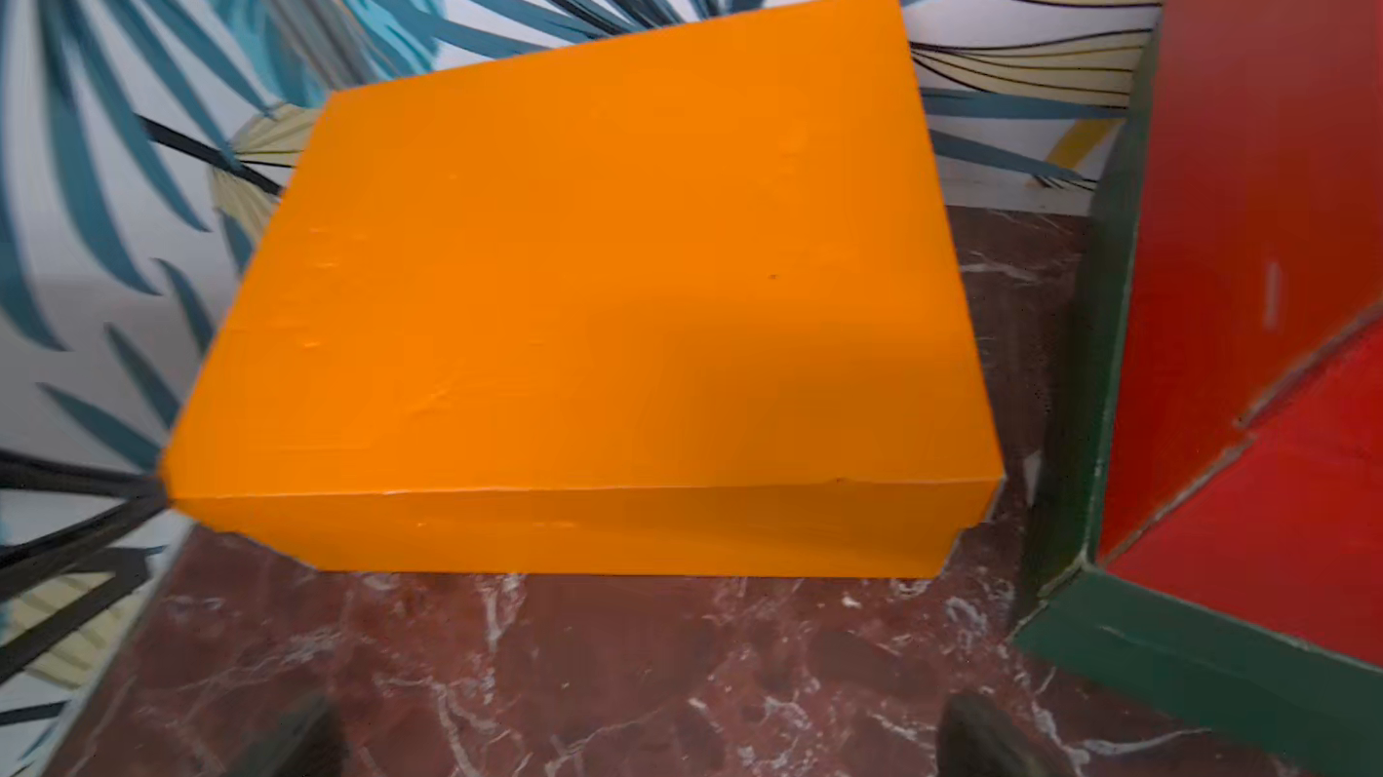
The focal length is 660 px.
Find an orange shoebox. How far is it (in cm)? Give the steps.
Location: (598, 331)
Opposite edges: (180, 419), (956, 271)
Apparent size = sqrt((956 - 180)^2 + (419 - 271)^2) = 790 px
Actual size ≈ 33.6 cm
Depth = focal length * actual size / apparent size = 660 * 33.6 / 790 = 28.1 cm
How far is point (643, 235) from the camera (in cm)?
29.0
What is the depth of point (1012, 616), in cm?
27.9
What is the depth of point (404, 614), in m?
0.354
